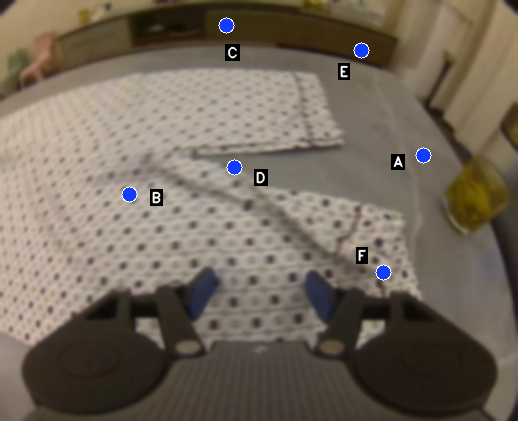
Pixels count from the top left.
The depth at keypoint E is 1.162 m.
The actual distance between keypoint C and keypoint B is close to 1.418 m.
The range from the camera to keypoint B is 0.208 m.
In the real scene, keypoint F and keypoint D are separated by 0.168 m, point to point.
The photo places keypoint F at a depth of 0.181 m.
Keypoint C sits 1.083 m from the camera.
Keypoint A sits 0.280 m from the camera.
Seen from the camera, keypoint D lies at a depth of 0.234 m.
